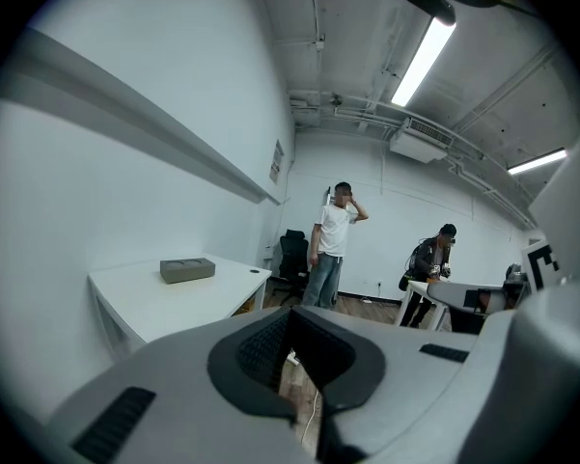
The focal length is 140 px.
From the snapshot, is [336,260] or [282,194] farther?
[282,194]

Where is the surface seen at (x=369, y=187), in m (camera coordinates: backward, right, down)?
(-2.558, 1.527, -0.865)

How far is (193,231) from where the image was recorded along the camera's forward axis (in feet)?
3.130

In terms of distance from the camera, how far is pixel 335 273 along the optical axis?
1755 mm

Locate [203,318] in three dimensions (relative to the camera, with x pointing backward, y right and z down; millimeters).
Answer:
(-369, -268, 268)

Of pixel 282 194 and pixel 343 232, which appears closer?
pixel 343 232

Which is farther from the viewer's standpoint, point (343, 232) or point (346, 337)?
point (343, 232)

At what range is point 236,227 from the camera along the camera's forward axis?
5.161 ft

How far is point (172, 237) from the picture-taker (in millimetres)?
772

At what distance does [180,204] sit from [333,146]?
287.4 centimetres

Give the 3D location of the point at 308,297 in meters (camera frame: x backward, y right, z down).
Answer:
(-1.666, 0.223, 0.798)

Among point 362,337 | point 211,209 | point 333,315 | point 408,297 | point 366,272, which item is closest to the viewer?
point 362,337

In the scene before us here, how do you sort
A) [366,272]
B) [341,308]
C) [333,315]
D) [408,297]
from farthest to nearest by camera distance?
[366,272], [341,308], [408,297], [333,315]

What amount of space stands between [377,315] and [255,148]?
2.885 metres

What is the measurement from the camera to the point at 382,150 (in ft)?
8.204

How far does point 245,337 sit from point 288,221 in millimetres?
2694

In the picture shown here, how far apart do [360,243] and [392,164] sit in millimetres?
1787

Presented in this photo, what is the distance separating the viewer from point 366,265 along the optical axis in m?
2.558

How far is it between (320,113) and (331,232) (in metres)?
2.206

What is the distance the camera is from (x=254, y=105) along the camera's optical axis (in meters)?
1.072

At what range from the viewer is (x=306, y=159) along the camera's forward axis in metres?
2.714

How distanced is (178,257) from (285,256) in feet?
4.854

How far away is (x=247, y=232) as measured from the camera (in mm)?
1874
